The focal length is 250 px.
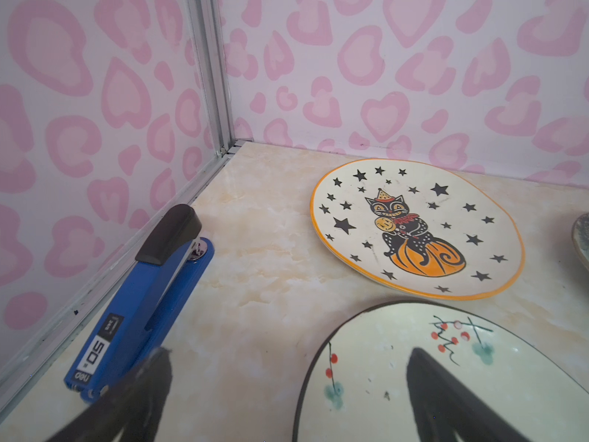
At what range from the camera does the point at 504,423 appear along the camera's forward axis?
0.062 m

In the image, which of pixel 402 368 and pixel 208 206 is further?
pixel 208 206

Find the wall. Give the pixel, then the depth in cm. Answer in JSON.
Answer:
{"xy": [56, 153], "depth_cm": 23.6}

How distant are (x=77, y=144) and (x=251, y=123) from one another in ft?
0.953

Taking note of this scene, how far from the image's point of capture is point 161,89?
13.63 inches

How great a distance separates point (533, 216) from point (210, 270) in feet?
1.313

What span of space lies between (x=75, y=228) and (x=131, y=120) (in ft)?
0.457

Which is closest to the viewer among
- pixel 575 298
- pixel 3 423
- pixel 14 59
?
pixel 3 423

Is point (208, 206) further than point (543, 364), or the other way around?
point (208, 206)

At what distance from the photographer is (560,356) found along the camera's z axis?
8.01 inches

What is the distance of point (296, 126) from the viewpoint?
46.2cm

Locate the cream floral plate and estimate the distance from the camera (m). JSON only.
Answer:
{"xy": [362, 367], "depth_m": 0.180}

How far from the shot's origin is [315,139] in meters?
0.468

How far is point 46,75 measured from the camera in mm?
218

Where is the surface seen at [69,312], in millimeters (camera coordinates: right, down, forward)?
(-247, 94, 261)

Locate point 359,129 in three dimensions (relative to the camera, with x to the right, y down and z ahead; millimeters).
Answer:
(113, -149, 436)

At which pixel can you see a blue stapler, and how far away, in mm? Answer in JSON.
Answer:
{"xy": [141, 306], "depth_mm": 179}

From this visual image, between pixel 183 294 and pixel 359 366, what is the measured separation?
0.159m

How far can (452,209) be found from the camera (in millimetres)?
312

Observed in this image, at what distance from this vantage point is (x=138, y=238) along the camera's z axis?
0.345 m
